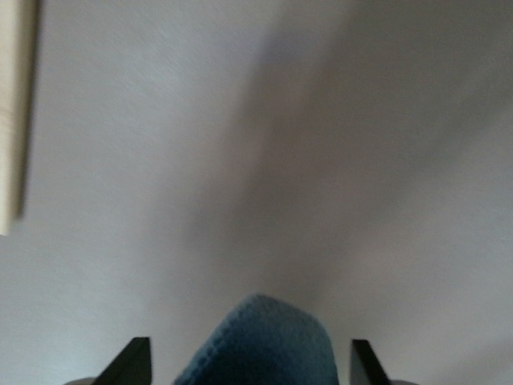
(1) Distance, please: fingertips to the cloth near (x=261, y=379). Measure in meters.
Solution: 0.016 m away.
